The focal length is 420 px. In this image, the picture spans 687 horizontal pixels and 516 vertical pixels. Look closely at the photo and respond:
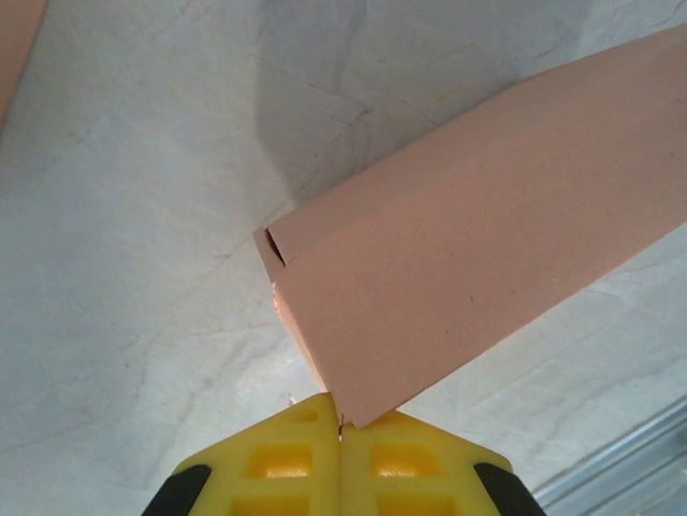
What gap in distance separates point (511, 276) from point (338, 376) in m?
0.04

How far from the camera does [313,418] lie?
0.260 ft

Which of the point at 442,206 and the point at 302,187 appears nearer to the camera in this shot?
the point at 442,206

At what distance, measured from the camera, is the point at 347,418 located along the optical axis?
0.08 meters

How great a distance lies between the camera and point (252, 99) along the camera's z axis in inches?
7.46

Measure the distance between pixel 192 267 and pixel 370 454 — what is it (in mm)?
159

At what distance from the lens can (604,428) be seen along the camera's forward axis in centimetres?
29.1

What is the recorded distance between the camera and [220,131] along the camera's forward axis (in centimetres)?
19.1

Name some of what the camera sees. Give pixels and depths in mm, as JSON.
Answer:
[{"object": "salmon-pink paper box", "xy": [472, 247], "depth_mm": 91}]

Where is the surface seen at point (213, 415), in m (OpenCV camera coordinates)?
(-0.068, 0.085, 0.229)

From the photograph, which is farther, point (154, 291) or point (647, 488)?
point (647, 488)

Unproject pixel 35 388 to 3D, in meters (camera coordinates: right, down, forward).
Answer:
(-0.149, 0.064, 0.207)

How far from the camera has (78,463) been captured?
0.22 m

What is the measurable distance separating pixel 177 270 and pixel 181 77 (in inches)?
3.44

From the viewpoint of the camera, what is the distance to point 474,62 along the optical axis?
204 millimetres

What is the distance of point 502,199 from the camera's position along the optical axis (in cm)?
9.4

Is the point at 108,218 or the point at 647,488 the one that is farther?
the point at 647,488

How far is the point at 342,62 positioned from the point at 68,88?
0.12 m
